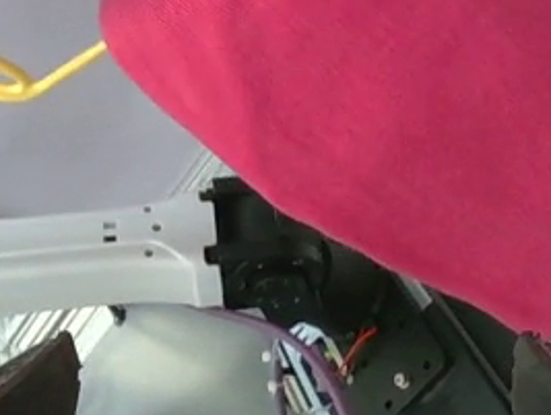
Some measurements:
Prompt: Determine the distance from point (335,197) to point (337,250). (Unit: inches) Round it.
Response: 11 inches

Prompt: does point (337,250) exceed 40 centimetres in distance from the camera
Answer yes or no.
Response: Yes

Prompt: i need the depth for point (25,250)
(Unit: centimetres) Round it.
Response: 49 centimetres

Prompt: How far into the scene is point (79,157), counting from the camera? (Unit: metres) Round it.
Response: 0.83 metres

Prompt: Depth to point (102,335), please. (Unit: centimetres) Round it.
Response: 90 centimetres

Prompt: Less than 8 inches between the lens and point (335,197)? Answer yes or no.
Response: No

